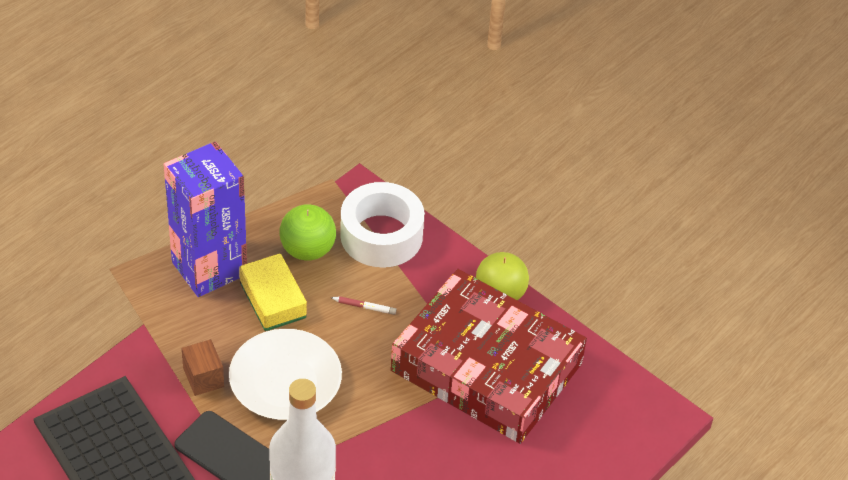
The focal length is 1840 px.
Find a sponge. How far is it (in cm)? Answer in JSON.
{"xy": [272, 292], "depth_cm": 245.6}
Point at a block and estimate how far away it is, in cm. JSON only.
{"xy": [203, 367], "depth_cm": 236.0}
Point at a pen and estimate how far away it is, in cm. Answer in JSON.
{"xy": [365, 305], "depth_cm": 248.6}
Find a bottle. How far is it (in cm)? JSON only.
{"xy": [302, 440], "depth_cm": 207.3}
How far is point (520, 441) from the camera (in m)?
2.356
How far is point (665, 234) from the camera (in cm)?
350.6
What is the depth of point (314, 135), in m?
3.629
